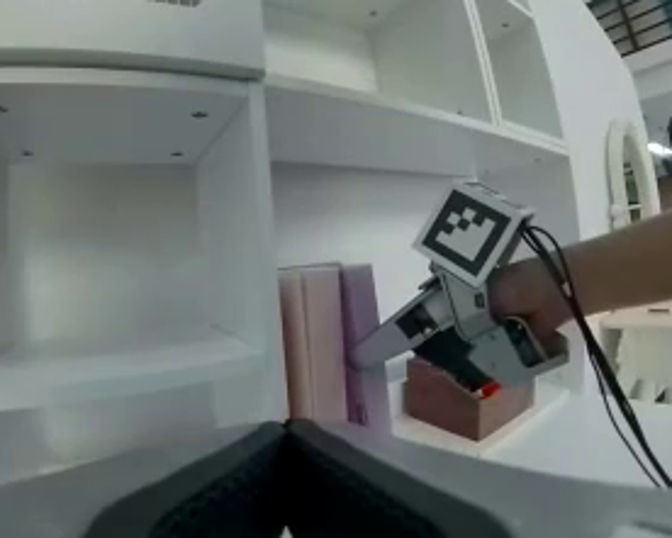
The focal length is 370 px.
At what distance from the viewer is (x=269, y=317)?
308 mm

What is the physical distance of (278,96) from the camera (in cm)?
34.0

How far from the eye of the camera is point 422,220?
81.7 centimetres

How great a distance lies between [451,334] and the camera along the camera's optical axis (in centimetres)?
30.9

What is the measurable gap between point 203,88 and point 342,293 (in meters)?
0.221

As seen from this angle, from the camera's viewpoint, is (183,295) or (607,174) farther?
(607,174)

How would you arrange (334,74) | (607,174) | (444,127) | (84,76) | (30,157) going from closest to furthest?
(84,76) → (30,157) → (444,127) → (334,74) → (607,174)

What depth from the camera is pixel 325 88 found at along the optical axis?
13.79 inches

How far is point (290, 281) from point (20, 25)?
0.996ft

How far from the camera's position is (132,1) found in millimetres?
228

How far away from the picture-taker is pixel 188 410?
1.729 ft

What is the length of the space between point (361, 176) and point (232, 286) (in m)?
0.439

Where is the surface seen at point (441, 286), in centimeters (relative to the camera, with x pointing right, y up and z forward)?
(8.4, -1.4, 29.2)

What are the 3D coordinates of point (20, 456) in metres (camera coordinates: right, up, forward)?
(-0.393, -0.251, 0.345)

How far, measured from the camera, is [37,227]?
0.394 m

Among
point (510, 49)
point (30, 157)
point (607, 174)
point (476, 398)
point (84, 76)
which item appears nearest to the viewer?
point (84, 76)

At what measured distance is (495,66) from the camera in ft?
2.571

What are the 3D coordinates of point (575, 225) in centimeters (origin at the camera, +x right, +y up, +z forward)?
(50.6, 8.6, 71.4)

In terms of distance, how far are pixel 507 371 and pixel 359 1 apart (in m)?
0.677

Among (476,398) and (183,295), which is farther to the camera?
(476,398)

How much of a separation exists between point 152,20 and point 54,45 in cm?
8.1

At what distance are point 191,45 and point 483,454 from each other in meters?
0.654

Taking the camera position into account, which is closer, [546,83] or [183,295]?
[183,295]
